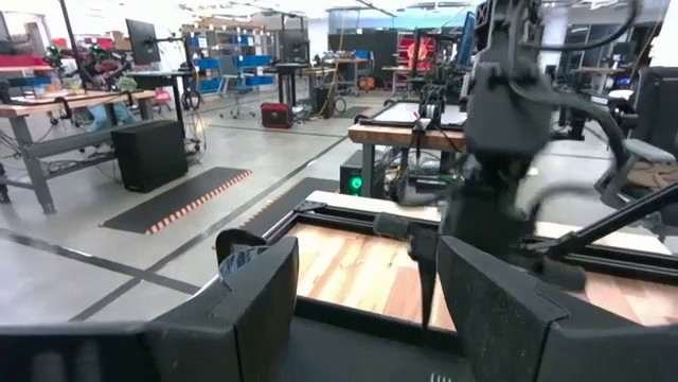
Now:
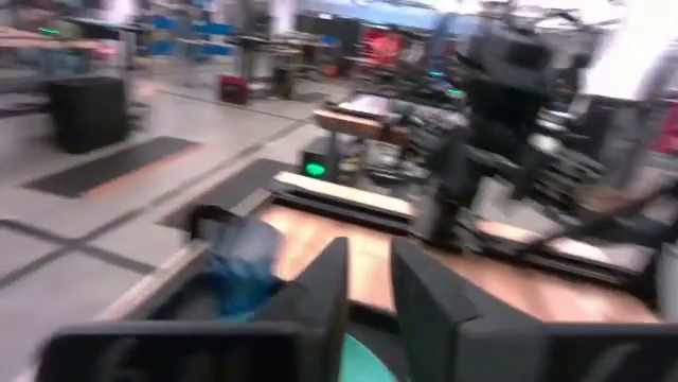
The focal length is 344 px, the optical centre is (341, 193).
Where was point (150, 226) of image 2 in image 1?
[209, 252]
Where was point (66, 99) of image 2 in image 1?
[126, 145]
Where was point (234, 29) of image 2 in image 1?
[272, 58]
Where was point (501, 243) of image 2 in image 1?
[538, 243]
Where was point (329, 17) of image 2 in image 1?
[364, 32]
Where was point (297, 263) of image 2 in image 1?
[321, 281]
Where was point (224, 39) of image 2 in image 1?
[263, 69]
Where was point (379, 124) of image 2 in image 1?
[410, 131]
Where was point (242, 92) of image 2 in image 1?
[283, 117]
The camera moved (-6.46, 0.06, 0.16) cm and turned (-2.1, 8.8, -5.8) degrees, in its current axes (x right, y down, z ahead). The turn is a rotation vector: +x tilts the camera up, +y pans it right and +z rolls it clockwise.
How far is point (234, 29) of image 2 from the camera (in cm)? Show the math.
Same point in image 1: (272, 58)
Lens distortion: small
Corrected for the turn = (272, 58) rotated by (2.1, -8.8, 5.8) degrees = (229, 28)
Parallax in x = 229 - 234 = -5 px, too small to triangulate
Depth ~ 492.9 cm
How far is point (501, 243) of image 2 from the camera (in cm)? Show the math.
Same point in image 1: (538, 243)
Lens distortion: small
Corrected for the turn = (538, 243) rotated by (2.1, -8.8, 5.8) degrees = (467, 243)
Parallax in x = 467 - 501 = -34 px
Pixels from centre = 467 - 341 = 126 px
Depth = (focal length * move right - pixels from centre * move ahead) / parallax = (344 * (-6.46) - 126 * 0.16) / (-34) = (-2222.24 - 20.16) / (-34) = -2242.4 / (-34) = 66.0 cm
